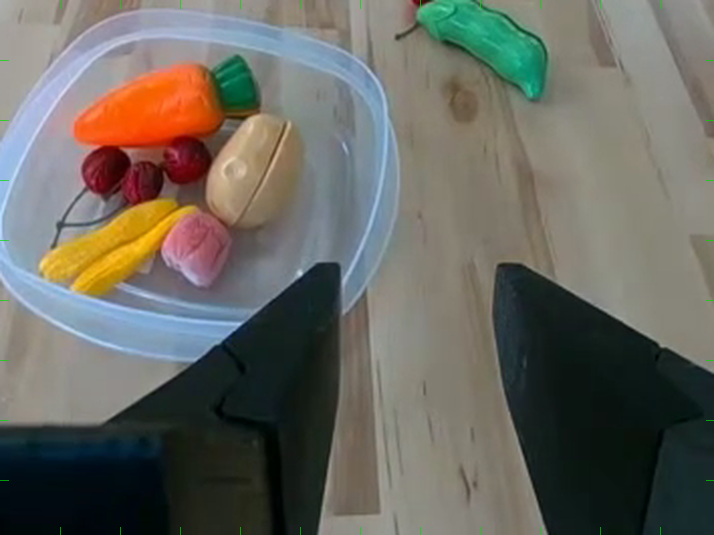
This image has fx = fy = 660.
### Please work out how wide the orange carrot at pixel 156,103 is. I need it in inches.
1.5

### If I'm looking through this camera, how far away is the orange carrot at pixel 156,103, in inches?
12.5

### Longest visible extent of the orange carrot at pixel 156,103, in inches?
3.5

